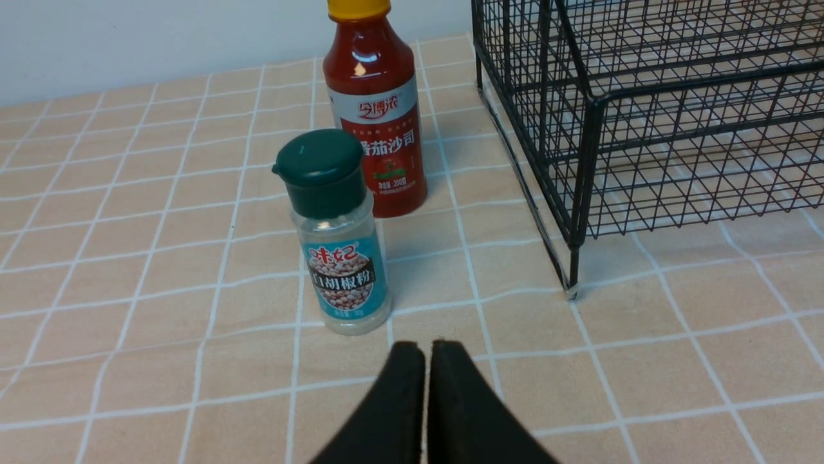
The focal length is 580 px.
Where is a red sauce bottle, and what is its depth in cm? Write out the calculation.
Pixel: (377, 122)
Opposite edges: (332, 111), (417, 103)
Size in pixels = √((417 − 332)² + (111 − 103)²) = 85 px
Actual size ≈ 4.8 cm
Distance from the camera = focal length × actual size / size in pixels = 580 × 4.8 / 85 = 32.8 cm
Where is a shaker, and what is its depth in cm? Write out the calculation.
Pixel: (338, 238)
Opposite edges: (300, 245), (374, 219)
Size in pixels = √((374 − 300)² + (245 − 219)²) = 78 px
Actual size ≈ 3.5 cm
Distance from the camera = focal length × actual size / size in pixels = 580 × 3.5 / 78 = 26.0 cm
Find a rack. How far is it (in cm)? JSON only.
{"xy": [584, 187], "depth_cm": 24.4}
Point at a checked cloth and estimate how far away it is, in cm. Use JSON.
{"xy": [129, 257], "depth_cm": 36.1}
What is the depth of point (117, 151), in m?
0.457
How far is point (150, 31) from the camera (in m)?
0.520
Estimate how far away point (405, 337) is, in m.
0.294
